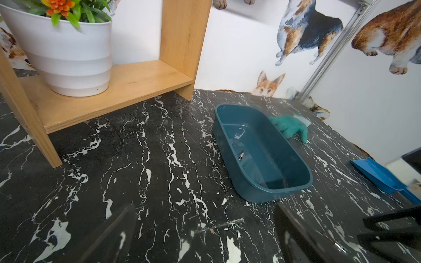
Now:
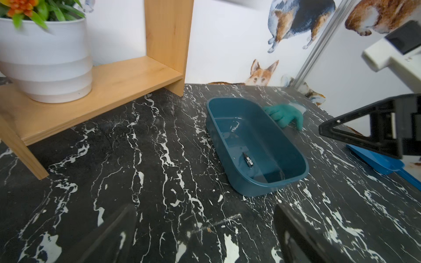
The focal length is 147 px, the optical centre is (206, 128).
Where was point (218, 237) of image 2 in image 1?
[221, 239]
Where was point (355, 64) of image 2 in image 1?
[361, 83]
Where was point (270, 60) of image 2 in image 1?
[277, 72]
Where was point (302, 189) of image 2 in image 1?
[305, 200]
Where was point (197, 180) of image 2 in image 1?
[202, 181]
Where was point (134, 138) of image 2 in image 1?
[143, 136]
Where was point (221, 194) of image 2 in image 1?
[225, 198]
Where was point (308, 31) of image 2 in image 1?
[316, 47]
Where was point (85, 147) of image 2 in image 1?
[97, 141]
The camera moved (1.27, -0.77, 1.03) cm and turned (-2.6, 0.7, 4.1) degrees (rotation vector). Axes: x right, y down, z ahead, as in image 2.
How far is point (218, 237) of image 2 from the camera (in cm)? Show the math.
In image 1: (221, 239)
Lens distortion: small, but non-square pixels can throw off triangulation
Depth by eye ≈ 22.5 cm
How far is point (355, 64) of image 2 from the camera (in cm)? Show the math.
In image 1: (361, 83)
Lens distortion: small, but non-square pixels can throw off triangulation
Depth by eye ≈ 59.4 cm
